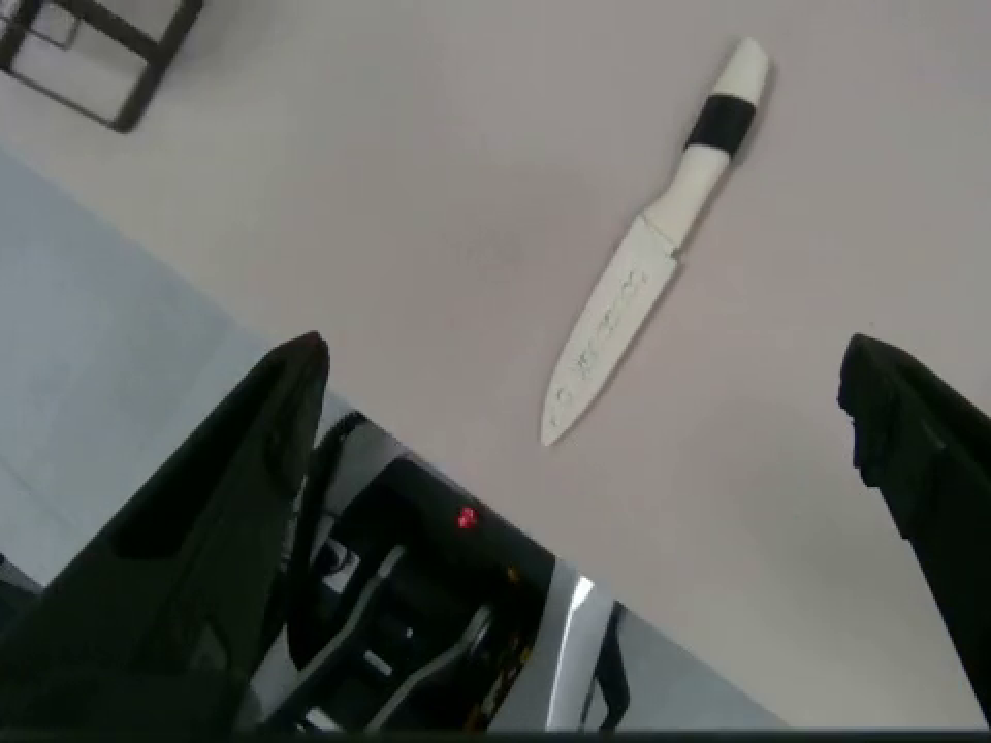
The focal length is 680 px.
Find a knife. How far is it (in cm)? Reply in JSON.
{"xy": [643, 265], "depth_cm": 30.3}
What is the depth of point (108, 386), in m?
1.367
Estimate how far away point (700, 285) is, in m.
0.300
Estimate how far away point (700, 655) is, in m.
0.284
